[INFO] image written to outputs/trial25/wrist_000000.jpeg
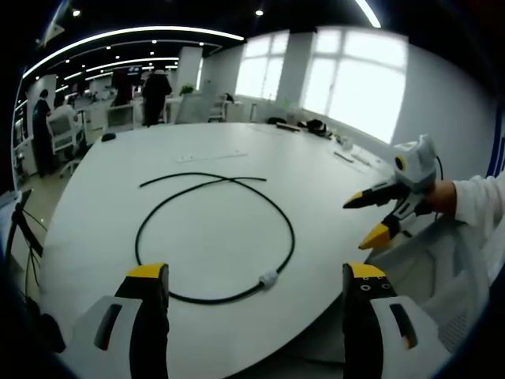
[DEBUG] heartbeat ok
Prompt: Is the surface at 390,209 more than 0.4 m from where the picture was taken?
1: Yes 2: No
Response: 1: Yes

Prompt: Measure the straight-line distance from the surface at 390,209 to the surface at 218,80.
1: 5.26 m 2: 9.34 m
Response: 1: 5.26 m

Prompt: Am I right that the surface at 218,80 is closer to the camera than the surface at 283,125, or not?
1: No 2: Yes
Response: 1: No

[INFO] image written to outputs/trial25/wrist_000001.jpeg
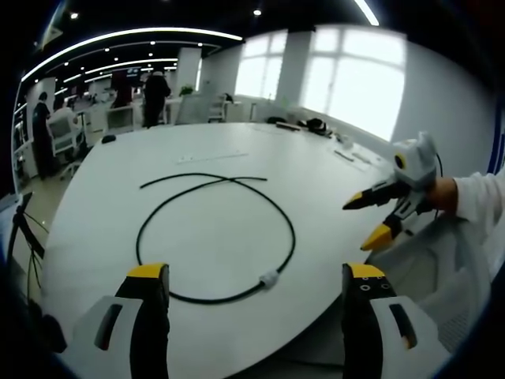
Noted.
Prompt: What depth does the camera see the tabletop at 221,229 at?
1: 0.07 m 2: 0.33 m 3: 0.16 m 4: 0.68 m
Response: 2: 0.33 m

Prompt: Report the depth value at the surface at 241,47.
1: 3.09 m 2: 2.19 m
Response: 1: 3.09 m

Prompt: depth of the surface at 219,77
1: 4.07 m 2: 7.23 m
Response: 1: 4.07 m

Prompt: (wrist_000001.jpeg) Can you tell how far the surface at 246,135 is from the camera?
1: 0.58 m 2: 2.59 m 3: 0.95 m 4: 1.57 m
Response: 3: 0.95 m

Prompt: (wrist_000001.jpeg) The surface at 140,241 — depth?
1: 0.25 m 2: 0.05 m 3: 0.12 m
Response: 1: 0.25 m

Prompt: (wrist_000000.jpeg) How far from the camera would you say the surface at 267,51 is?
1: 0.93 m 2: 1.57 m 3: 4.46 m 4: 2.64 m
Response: 4: 2.64 m

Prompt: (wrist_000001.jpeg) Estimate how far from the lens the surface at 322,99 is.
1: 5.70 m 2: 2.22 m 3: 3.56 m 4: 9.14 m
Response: 2: 2.22 m

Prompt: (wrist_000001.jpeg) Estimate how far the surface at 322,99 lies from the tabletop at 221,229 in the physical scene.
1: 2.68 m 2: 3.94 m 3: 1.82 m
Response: 1: 2.68 m

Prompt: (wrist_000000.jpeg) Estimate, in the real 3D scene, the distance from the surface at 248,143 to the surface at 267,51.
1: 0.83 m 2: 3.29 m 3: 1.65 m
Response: 2: 3.29 m

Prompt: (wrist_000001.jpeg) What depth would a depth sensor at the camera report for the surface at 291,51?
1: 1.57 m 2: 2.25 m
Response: 2: 2.25 m

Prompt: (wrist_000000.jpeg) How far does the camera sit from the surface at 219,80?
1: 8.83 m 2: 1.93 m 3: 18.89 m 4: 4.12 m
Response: 4: 4.12 m

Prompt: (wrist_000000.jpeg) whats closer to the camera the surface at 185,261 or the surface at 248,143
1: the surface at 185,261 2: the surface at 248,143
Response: 1: the surface at 185,261

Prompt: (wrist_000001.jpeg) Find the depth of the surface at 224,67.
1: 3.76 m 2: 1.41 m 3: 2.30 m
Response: 1: 3.76 m

